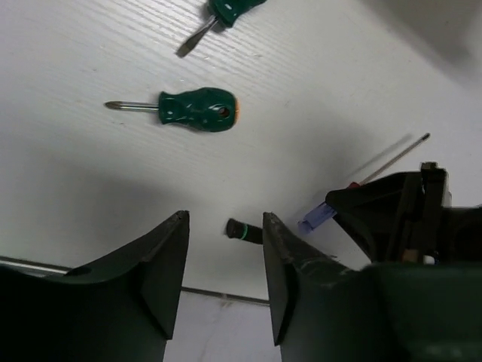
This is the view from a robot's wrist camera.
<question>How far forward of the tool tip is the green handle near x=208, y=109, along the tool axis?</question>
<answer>99 mm</answer>
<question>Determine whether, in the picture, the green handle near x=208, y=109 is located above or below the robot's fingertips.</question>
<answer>above</answer>
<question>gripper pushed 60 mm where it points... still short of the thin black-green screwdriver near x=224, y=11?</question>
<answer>yes</answer>
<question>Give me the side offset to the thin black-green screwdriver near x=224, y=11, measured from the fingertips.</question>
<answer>left by 3 mm</answer>
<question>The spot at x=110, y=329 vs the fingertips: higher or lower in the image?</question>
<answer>lower</answer>
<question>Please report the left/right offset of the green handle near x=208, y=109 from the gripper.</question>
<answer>left by 15 mm</answer>
